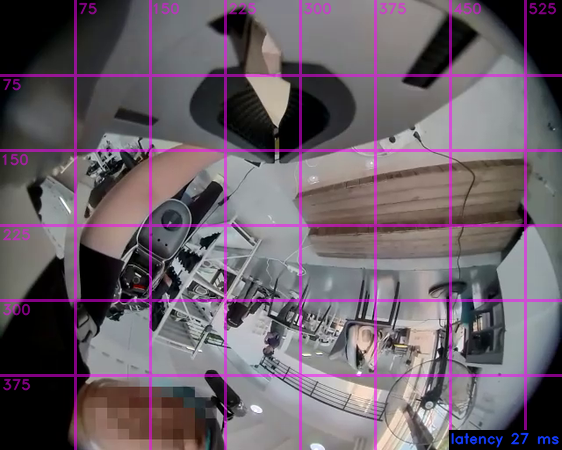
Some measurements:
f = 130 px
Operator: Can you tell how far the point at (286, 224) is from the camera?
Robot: The picture puts the point at (286, 224) at a depth of 156 cm.
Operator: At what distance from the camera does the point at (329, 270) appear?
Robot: Seen from the camera, the point at (329, 270) lies at a depth of 133 cm.
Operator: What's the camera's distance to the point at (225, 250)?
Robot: The picture puts the point at (225, 250) at a depth of 299 cm.
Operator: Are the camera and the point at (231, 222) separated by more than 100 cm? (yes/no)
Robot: yes
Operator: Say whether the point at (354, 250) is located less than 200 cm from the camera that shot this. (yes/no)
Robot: yes
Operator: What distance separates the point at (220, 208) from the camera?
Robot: Measured from the camera, the point at (220, 208) is 198 cm away.
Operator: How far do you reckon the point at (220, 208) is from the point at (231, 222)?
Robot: As the crow flies, the point at (220, 208) to the point at (231, 222) is 35 cm.
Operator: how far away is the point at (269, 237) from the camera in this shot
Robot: The distance between the camera and the point at (269, 237) comes out to 199 cm.
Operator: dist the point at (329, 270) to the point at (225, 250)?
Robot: A straight line from the point at (329, 270) to the point at (225, 250) would be 243 cm long.
